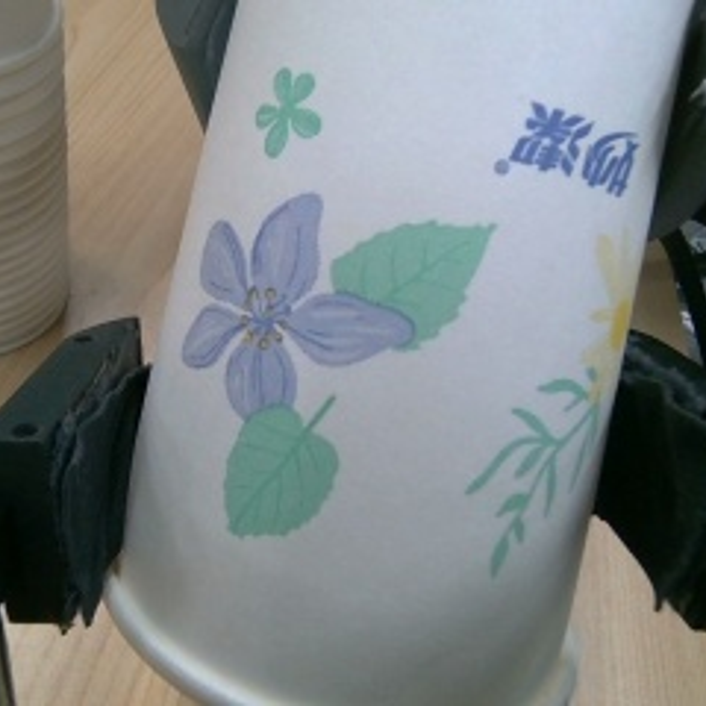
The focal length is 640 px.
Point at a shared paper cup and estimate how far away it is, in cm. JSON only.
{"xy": [401, 354], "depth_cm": 6.4}
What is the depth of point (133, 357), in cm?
9.4
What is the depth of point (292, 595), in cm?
6.9
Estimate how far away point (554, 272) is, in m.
0.06
